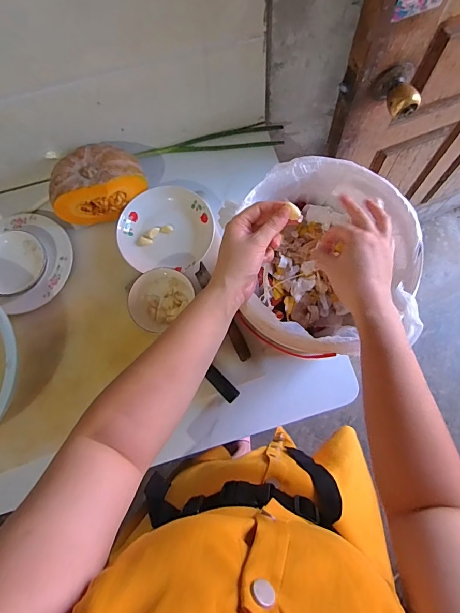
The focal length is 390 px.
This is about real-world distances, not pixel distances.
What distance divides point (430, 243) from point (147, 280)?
1.211m

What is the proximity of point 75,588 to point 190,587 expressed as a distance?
77mm

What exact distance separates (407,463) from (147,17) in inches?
26.98

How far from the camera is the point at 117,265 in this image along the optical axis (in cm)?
75.8

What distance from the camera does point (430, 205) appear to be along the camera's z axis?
1320 mm

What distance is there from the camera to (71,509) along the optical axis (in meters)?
0.319

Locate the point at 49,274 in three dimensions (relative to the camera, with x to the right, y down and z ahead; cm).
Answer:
(-33.9, -6.2, 76.1)

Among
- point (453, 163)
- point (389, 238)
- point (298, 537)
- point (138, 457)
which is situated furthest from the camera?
point (453, 163)

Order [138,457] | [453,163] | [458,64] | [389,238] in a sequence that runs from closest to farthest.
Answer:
[138,457], [389,238], [458,64], [453,163]

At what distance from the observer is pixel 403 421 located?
1.259ft

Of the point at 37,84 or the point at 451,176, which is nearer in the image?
the point at 37,84

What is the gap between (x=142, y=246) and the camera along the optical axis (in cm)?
77.2

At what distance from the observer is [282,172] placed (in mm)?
530

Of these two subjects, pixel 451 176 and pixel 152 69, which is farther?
pixel 451 176

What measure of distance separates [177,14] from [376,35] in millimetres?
298

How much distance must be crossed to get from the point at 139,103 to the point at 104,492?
65.8 cm

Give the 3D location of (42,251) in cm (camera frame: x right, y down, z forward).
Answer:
(-35.7, -10.7, 76.6)

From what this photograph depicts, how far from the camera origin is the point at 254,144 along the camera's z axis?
0.850 metres

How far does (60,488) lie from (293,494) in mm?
243

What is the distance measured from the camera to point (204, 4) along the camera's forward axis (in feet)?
1.860

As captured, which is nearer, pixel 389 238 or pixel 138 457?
pixel 138 457

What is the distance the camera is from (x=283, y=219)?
1.449 feet

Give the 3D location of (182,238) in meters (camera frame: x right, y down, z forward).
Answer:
(-0.094, -0.138, 0.783)
